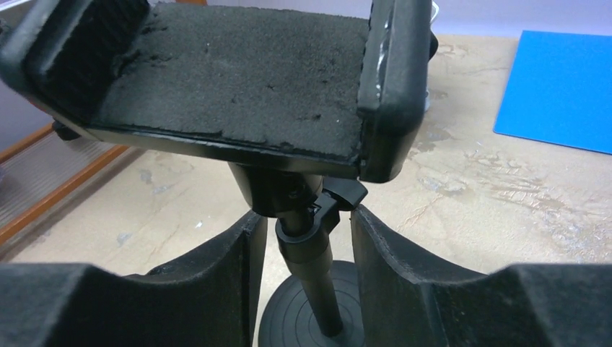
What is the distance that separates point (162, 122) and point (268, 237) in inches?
9.92

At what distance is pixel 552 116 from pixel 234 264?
15.97 inches

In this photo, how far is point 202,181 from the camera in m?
0.372

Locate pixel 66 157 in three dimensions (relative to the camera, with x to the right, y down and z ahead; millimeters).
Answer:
(-347, -30, 437)

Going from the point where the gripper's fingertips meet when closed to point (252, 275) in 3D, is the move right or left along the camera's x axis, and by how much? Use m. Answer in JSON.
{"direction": "left", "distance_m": 0.019}

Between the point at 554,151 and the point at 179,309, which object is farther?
the point at 554,151

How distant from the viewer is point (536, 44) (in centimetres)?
43.3

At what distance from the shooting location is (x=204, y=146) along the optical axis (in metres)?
0.060

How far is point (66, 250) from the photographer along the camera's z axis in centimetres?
33.2

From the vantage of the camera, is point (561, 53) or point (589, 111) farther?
point (561, 53)

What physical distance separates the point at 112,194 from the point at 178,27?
38.4cm

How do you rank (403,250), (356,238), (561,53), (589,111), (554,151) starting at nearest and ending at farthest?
(403,250)
(356,238)
(554,151)
(589,111)
(561,53)

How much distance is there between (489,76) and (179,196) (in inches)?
17.07

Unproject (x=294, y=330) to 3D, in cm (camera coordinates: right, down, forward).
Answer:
(-1.2, 10.9, 22.6)

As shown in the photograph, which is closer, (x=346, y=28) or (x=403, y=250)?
(x=346, y=28)

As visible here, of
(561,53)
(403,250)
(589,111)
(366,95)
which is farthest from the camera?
(561,53)

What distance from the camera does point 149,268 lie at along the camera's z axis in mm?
300

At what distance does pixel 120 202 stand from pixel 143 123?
14.43 inches

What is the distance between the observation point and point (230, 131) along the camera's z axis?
0.059 metres

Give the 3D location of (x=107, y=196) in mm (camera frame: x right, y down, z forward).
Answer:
(-251, 21, 380)

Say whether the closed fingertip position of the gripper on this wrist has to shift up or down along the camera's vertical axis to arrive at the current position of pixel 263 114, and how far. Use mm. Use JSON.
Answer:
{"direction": "up", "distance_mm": 27}

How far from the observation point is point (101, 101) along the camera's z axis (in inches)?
2.50

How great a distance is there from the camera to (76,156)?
434 mm

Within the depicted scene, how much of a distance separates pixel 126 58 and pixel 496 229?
29.6 cm

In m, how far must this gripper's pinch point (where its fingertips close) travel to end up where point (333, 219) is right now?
0.017

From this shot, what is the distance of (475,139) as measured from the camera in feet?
1.146

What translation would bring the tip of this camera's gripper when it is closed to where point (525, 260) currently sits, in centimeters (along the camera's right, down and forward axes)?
(17.4, 5.1, 10.0)
